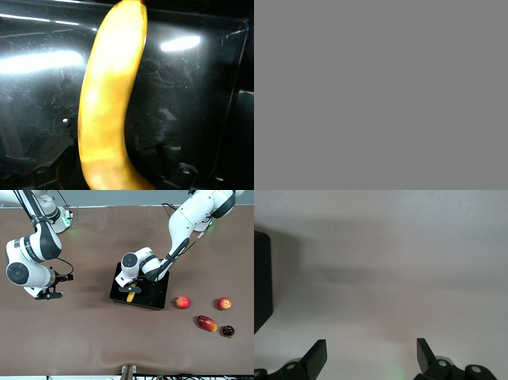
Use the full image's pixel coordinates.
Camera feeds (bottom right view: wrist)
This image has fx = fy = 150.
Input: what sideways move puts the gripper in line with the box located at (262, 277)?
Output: left 24.4 centimetres
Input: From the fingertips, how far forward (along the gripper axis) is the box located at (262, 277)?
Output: 17.2 centimetres
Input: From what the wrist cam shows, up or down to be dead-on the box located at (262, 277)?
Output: up
